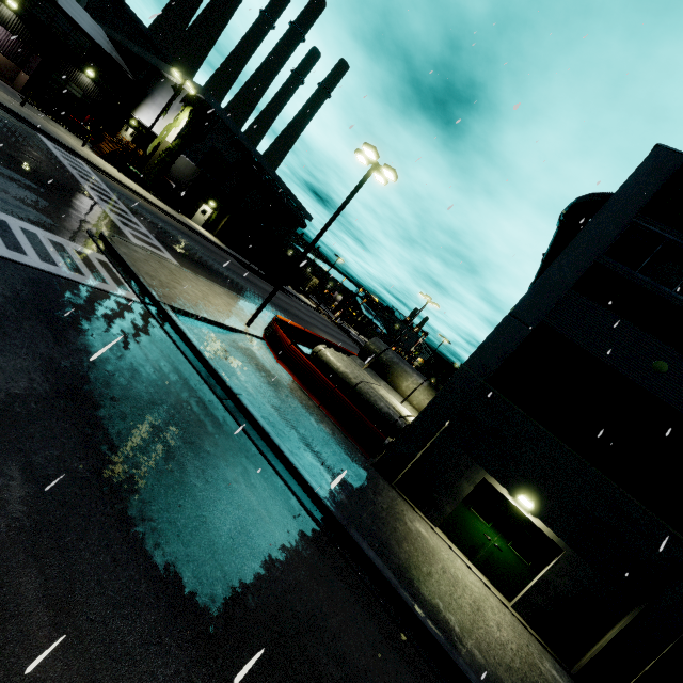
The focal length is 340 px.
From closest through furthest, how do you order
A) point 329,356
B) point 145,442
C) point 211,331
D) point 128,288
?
point 145,442, point 128,288, point 211,331, point 329,356

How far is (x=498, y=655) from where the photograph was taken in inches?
341

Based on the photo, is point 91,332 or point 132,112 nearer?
point 91,332

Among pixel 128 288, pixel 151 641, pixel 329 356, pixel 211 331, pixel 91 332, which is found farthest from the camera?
pixel 329 356

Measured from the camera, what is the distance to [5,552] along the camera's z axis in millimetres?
3506

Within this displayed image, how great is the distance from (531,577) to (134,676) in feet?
39.2

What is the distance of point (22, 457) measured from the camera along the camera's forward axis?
4410 millimetres

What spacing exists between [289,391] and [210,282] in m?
9.29

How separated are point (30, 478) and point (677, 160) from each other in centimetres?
1841

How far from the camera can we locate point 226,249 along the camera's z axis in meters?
39.7

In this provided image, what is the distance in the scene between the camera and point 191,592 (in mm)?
4473

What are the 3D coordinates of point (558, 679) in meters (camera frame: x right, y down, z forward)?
(5.88, 9.14, 9.24)

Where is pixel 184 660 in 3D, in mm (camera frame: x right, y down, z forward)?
(-1753, 3547, 3803)

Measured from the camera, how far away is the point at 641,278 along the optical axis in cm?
1131

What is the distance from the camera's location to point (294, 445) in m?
10.6

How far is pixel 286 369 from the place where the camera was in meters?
15.4

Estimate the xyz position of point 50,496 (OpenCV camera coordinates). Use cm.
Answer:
(-362, 193, 425)

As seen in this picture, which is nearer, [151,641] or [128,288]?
[151,641]

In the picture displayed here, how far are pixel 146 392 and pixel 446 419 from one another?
9.65 metres

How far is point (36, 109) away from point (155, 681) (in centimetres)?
4136

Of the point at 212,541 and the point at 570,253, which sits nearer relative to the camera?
the point at 212,541

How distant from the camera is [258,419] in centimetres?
923

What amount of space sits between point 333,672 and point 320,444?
706cm
